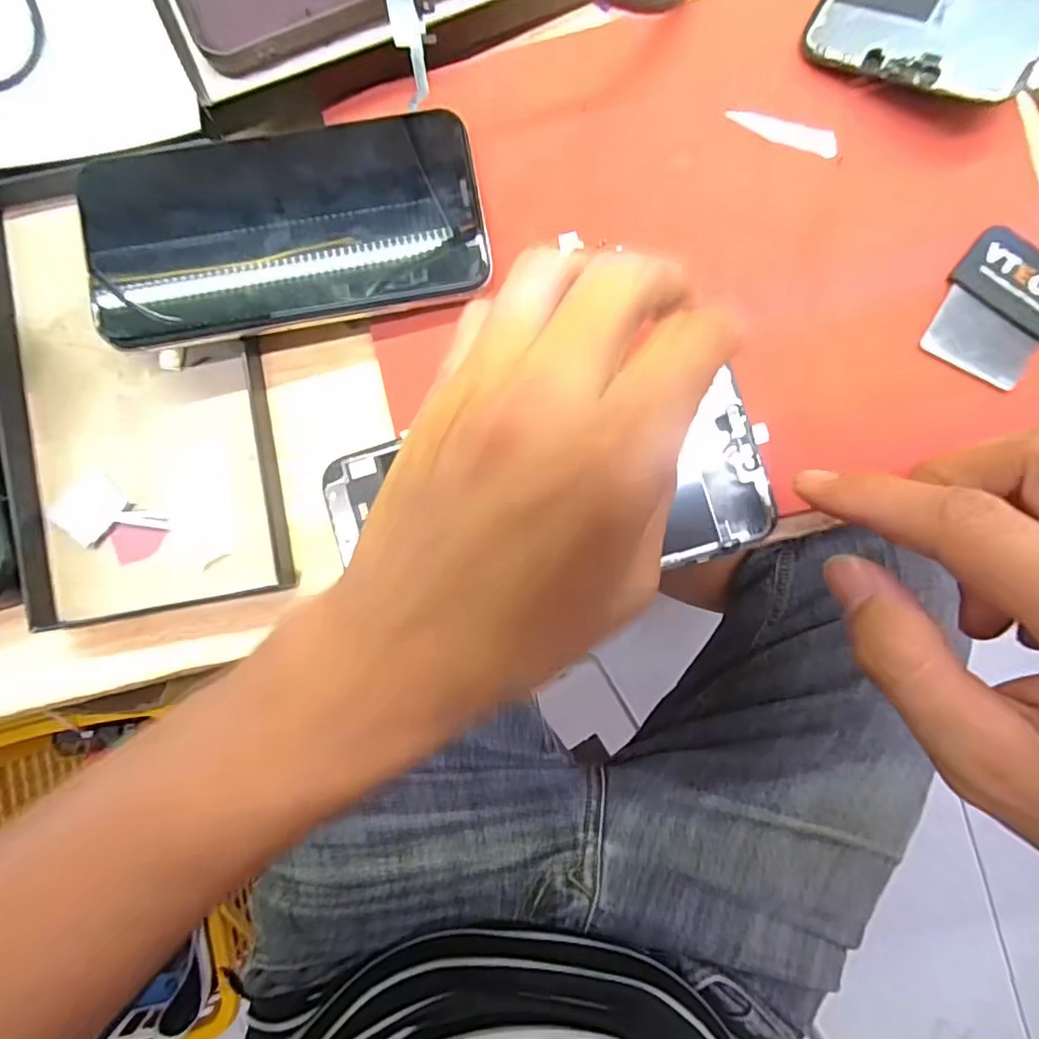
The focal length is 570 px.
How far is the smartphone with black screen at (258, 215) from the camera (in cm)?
20.5
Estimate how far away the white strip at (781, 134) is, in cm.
20.9
